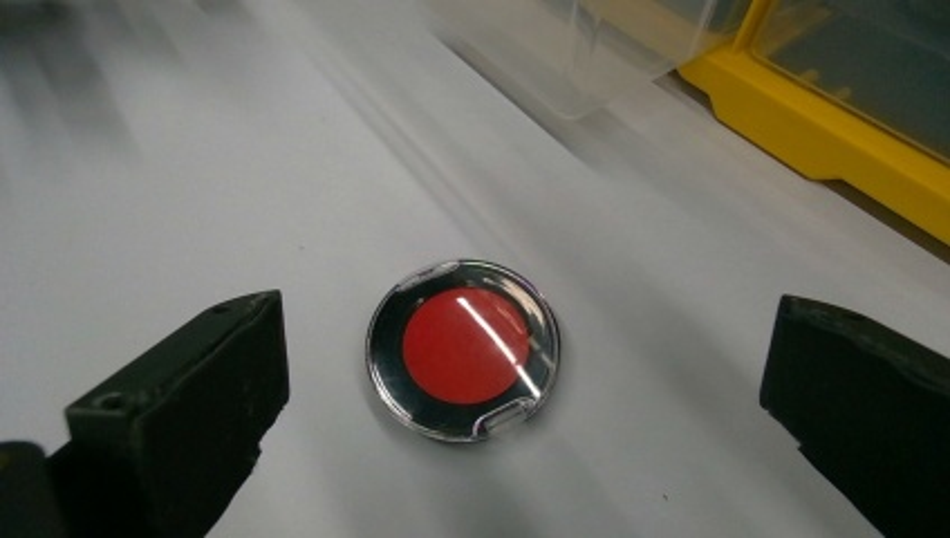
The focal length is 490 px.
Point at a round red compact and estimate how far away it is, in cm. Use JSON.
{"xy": [462, 341], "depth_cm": 15.6}
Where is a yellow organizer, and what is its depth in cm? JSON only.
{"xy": [816, 133], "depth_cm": 18.9}
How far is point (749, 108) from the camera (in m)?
0.206
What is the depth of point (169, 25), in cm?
27.0
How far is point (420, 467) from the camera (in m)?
0.143
